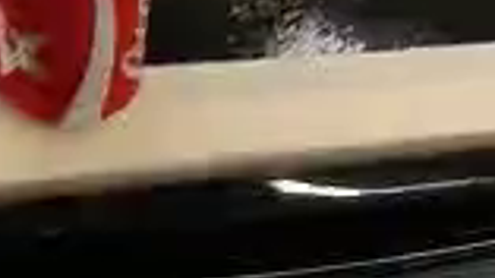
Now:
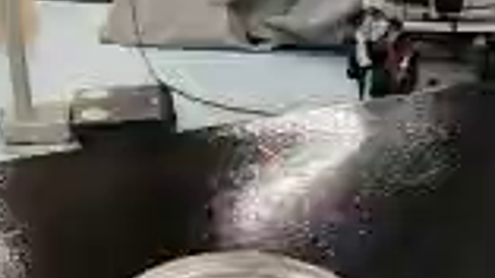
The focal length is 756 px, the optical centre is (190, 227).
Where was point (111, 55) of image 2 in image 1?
out of view
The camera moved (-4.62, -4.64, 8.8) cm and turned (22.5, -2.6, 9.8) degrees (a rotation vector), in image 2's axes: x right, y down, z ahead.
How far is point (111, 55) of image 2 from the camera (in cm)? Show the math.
Same point in image 1: out of view, so can't triangulate
Estimated depth: about 341.1 cm
